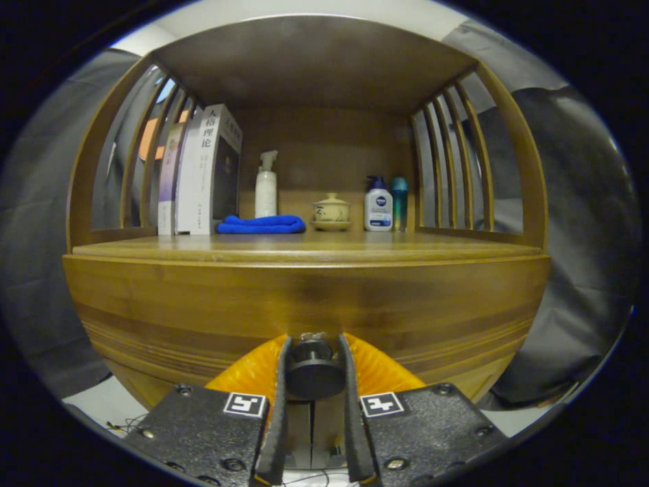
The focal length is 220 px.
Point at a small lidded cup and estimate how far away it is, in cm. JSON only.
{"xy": [331, 209], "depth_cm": 41.0}
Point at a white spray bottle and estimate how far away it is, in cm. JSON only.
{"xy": [265, 188], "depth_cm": 42.1}
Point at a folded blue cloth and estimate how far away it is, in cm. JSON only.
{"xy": [261, 224], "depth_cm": 33.5}
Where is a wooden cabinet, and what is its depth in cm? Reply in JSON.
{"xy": [306, 308], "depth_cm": 13.3}
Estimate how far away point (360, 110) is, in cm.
44.9
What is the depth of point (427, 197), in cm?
45.4
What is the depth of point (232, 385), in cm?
7.6
